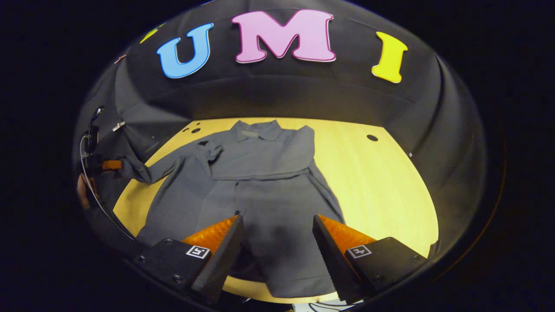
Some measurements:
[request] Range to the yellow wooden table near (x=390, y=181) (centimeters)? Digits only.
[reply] 31.2
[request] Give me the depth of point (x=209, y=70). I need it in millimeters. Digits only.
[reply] 405
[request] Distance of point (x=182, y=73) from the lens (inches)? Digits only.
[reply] 15.3
